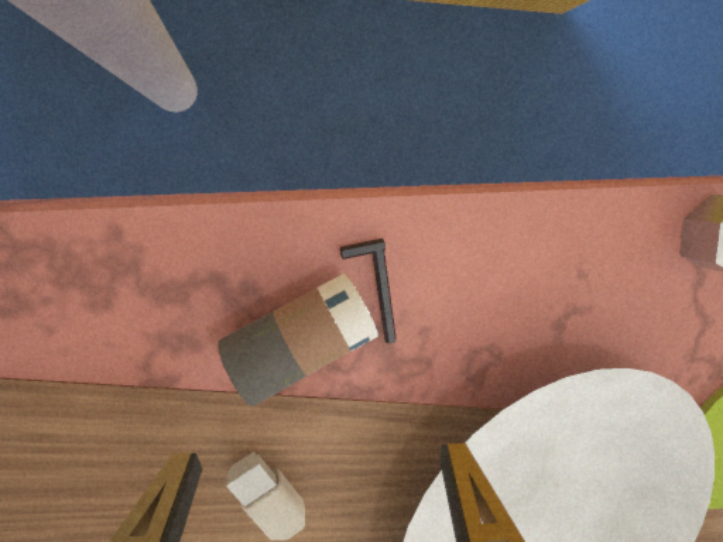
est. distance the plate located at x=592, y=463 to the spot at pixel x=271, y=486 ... 17 centimeters.
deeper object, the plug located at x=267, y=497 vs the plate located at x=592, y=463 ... The plate.
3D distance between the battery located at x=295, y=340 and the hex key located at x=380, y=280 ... 4 centimeters.
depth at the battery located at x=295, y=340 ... 14 centimeters.
